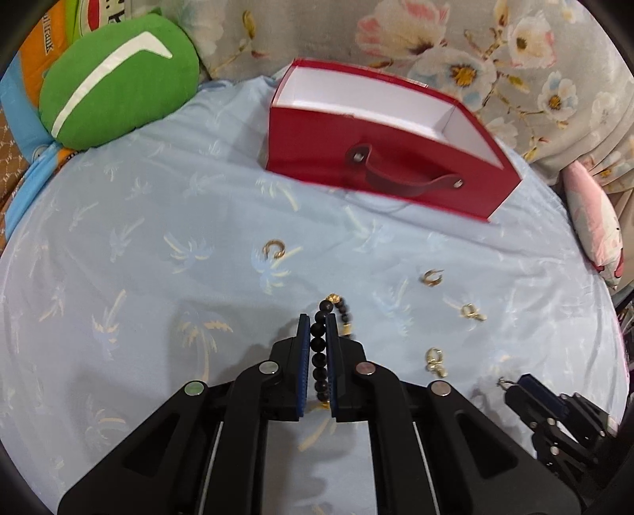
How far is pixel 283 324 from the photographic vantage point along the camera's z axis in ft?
0.558

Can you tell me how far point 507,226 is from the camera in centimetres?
31.1

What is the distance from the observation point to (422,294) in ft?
0.672

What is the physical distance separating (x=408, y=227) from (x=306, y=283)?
0.125m

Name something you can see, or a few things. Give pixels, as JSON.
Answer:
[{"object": "beaded bracelet", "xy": [317, 344]}]

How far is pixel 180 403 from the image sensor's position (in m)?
0.057

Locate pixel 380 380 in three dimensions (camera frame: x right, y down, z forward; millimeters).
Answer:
(21, 41, 72)

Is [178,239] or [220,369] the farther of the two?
[178,239]

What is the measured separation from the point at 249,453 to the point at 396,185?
23.6 cm

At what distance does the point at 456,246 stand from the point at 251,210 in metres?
0.224

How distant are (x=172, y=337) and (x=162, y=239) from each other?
9.5 centimetres

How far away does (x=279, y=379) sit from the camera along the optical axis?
0.251ft

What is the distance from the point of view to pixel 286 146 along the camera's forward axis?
0.758 ft

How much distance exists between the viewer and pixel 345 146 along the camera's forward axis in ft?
0.742

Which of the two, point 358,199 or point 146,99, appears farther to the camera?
point 146,99

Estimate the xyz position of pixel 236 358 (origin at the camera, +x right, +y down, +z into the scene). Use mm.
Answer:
(-54, 68, 149)

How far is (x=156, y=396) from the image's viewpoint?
119mm

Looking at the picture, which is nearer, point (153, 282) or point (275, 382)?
point (275, 382)
